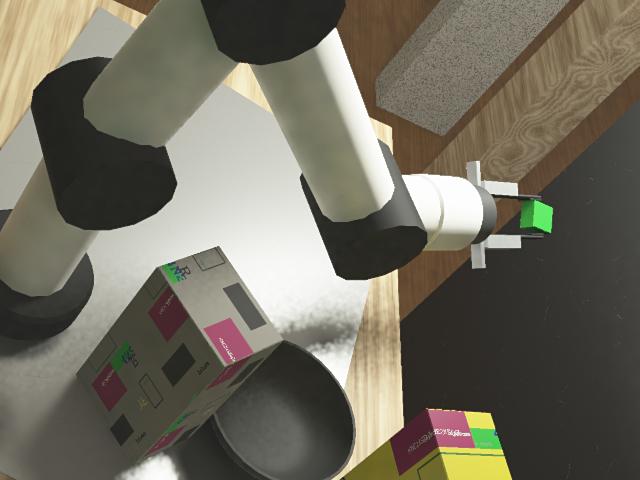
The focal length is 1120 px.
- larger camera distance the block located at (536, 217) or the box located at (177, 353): The block
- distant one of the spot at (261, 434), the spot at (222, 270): The spot at (261, 434)
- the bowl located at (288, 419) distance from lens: 105.6 centimetres
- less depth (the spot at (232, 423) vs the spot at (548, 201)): The spot at (232, 423)
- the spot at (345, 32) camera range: 324.4 centimetres
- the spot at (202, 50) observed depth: 75.6 centimetres
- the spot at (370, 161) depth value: 92.6 centimetres
